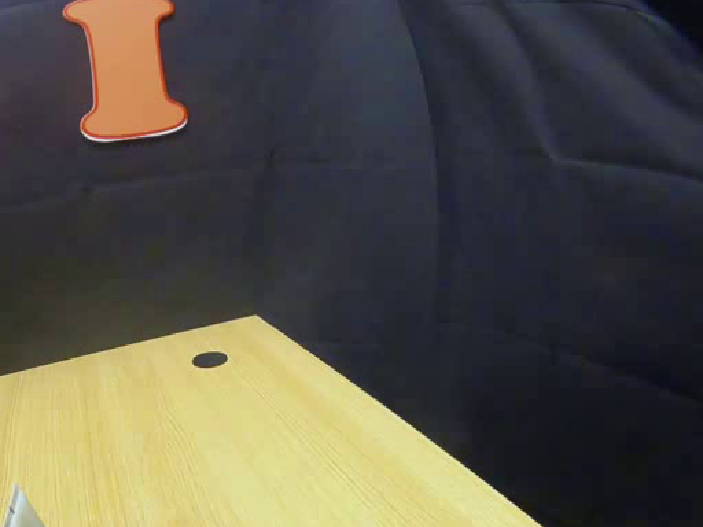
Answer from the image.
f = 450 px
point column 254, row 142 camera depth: 680 millimetres
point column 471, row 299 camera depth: 695 millimetres
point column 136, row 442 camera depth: 384 millimetres
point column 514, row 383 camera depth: 660 millimetres
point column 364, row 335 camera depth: 822 millimetres
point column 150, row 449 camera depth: 374 millimetres
